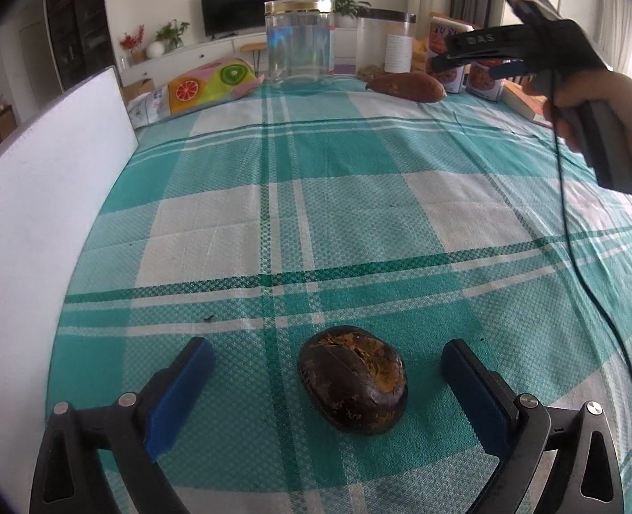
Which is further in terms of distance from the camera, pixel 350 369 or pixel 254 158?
pixel 254 158

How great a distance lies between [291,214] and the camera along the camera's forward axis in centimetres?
16.2

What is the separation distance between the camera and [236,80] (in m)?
0.276

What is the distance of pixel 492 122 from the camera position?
273 millimetres

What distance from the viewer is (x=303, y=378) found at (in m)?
0.090

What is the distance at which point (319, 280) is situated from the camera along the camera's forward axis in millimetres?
134

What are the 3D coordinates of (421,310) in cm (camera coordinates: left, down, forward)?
(-5.0, 2.5, 12.2)

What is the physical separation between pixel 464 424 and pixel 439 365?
2.9 cm

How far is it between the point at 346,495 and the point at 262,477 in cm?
3.2

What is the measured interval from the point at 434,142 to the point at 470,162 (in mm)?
39

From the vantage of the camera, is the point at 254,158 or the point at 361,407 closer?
the point at 361,407

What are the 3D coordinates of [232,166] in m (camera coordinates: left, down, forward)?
(0.064, -0.070, 0.198)

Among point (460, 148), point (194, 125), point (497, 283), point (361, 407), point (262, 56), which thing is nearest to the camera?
point (361, 407)

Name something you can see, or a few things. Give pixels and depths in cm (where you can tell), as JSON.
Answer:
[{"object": "teal checked cloth", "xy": [329, 191], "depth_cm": 17.5}, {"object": "sweet potato", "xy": [407, 87], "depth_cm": 27.1}, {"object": "cable", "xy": [596, 302]}, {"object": "white board", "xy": [39, 213]}]

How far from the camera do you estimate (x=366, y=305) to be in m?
0.125

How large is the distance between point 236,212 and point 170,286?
0.201ft

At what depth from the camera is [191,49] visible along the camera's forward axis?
5.827 feet

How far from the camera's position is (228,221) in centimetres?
16.0
